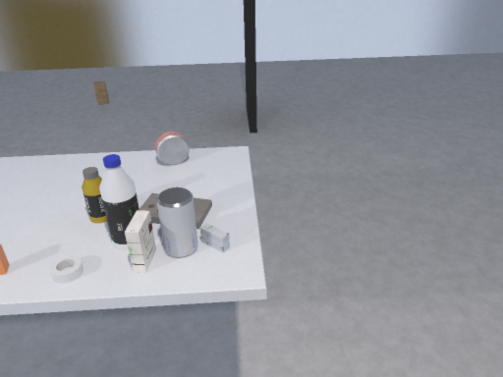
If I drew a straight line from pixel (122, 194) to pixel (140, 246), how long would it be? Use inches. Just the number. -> 4.0
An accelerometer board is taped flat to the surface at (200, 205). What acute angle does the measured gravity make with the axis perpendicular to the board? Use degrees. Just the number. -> 1
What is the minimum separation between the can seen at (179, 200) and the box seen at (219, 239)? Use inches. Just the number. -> 0.3
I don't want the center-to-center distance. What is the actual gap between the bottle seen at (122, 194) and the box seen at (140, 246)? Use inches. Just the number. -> 0.6
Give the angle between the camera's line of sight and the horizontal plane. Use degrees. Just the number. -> 32
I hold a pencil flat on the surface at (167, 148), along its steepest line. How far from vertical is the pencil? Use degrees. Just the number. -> 0
